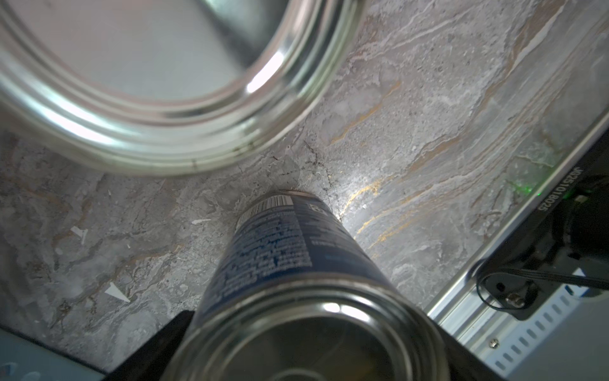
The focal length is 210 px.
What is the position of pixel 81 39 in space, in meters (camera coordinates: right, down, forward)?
(-0.127, -0.085, 0.125)

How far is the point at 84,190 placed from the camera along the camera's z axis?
14.2 cm

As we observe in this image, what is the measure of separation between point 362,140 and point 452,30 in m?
0.09

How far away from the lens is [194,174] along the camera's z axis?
0.15 meters

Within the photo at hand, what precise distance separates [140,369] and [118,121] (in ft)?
0.46

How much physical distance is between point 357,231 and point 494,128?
13.0 centimetres

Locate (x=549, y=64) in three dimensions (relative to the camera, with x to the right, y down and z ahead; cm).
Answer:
(18.8, -9.2, 16.0)

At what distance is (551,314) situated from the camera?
0.21m

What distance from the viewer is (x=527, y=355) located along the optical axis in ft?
0.73

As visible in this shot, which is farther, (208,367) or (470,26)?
(470,26)

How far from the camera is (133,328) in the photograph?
0.17 meters

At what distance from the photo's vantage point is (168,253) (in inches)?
6.22

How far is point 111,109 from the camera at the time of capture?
0.13 m

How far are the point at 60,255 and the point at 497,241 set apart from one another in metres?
0.35

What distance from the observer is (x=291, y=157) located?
15.3cm

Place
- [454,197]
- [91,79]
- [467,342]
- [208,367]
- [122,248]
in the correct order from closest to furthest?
[208,367]
[91,79]
[122,248]
[454,197]
[467,342]

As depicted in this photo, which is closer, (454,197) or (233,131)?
(233,131)

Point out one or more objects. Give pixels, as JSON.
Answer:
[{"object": "blue-labelled can", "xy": [273, 250]}]
